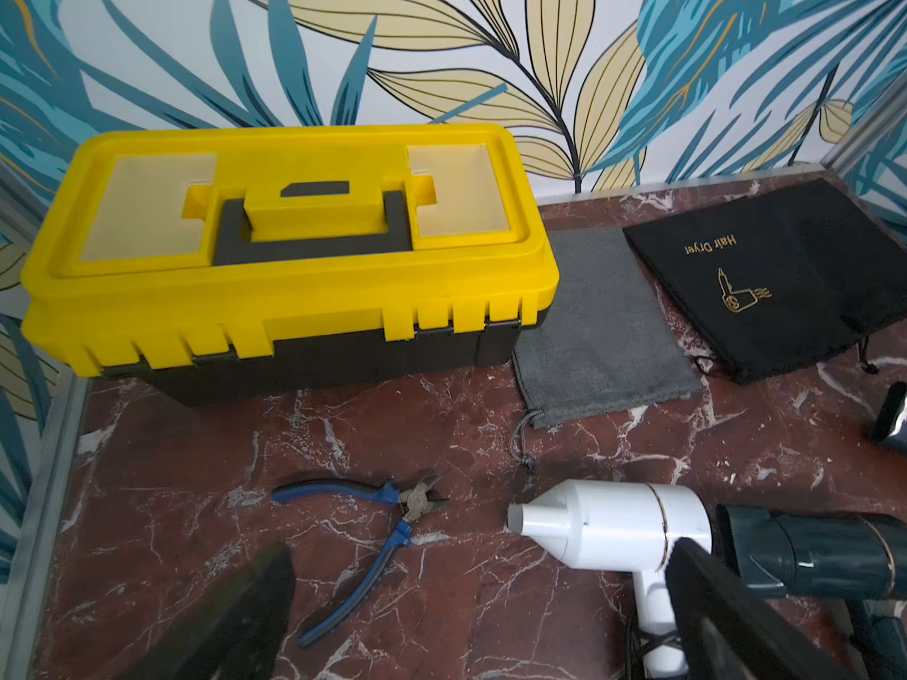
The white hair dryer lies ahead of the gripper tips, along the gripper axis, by six inches.
